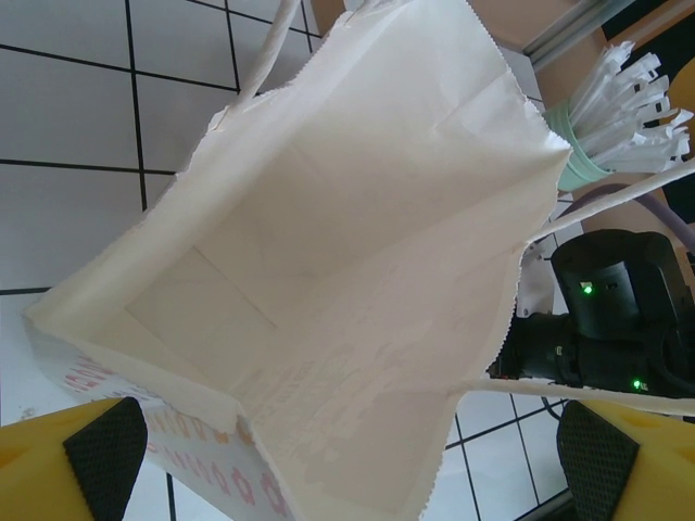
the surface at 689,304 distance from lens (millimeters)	285
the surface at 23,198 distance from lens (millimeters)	318
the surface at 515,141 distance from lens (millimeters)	219
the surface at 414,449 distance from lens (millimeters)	134
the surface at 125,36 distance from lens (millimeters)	395
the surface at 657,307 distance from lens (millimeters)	273
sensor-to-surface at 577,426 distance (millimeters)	88
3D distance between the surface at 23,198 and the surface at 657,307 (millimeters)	450
